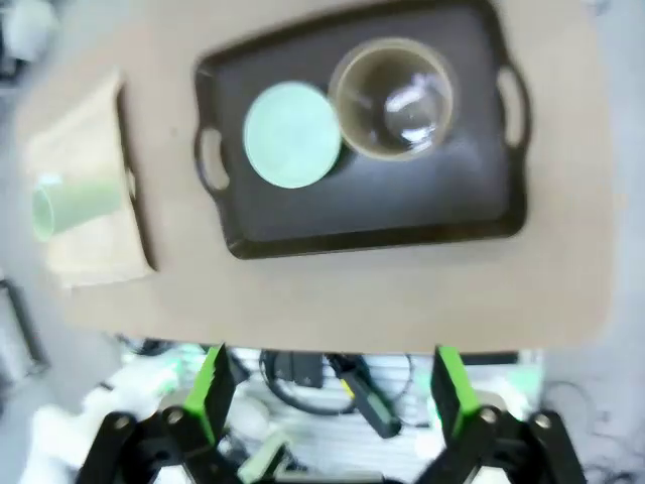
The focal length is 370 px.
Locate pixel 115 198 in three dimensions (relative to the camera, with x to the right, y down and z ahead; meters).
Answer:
(-0.360, -0.089, 0.545)

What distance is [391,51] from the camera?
0.24 meters

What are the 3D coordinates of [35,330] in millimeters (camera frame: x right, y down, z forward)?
(-2847, 780, 2700)

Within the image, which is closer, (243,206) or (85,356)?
(243,206)

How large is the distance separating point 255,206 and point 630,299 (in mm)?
1227

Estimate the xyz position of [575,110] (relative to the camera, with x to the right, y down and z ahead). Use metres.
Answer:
(0.279, -0.157, 0.321)

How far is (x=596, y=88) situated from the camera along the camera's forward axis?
11.96 inches

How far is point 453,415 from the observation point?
10.2 cm

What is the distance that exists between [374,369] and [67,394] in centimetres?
374.8

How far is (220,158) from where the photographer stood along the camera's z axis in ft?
1.58

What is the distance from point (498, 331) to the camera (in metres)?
0.43

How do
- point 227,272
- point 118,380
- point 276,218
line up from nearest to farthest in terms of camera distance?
1. point 276,218
2. point 227,272
3. point 118,380

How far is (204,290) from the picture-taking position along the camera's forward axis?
1.868 feet

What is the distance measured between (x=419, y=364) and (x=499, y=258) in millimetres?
309

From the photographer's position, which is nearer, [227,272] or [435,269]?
[435,269]

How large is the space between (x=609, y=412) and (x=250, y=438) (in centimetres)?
135.7

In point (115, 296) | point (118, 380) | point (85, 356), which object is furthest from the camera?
point (85, 356)

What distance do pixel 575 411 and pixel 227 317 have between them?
1.36 m

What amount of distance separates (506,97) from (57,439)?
103.0cm

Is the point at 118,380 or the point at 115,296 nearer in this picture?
the point at 115,296

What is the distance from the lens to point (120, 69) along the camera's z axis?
49.6cm

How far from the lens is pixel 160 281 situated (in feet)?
1.97

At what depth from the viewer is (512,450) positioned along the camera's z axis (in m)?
0.08
